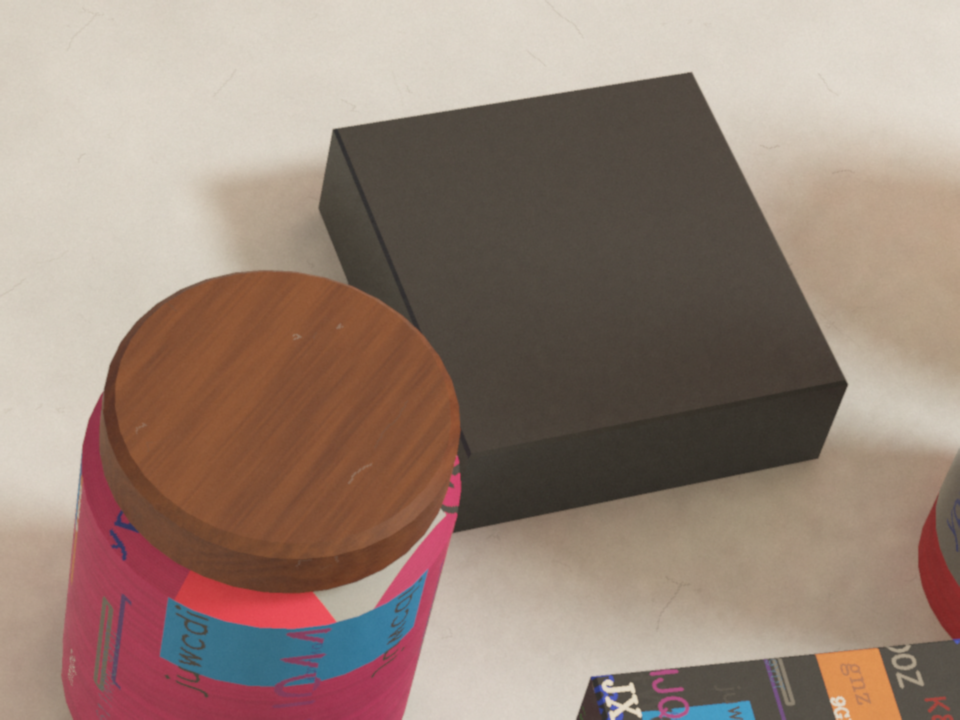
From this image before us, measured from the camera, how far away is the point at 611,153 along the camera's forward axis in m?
0.716

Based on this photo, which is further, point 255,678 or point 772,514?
point 772,514

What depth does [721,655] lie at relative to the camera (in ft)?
2.210

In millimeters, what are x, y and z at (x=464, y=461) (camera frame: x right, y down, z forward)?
(-3, 21, 662)

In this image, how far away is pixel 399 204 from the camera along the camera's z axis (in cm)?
69.7

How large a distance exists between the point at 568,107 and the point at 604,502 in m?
0.093

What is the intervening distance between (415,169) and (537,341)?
0.171 feet

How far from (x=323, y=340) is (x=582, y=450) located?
0.335 feet

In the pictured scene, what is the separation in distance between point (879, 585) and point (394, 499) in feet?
0.533

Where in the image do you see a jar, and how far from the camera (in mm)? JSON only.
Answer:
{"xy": [260, 508], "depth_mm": 561}

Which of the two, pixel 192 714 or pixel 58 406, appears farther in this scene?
pixel 58 406

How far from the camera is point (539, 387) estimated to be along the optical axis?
2.206ft

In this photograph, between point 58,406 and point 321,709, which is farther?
point 58,406

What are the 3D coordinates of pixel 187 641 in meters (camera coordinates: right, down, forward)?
(-0.053, 0.051, 0.578)

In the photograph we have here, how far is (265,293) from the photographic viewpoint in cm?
59.0

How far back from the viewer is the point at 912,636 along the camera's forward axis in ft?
2.245

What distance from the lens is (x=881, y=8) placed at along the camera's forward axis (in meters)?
0.800

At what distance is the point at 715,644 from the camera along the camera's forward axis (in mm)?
675
